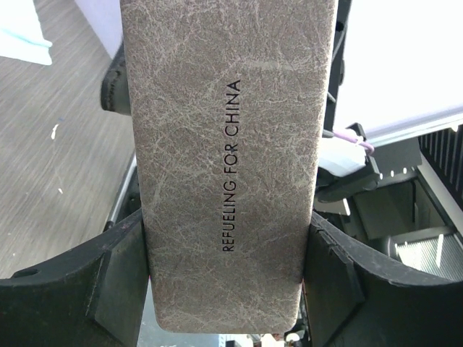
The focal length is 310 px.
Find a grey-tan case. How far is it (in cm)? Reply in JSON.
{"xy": [228, 58], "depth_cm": 9.7}
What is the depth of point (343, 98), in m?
0.870
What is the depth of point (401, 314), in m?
0.056
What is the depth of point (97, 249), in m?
0.090
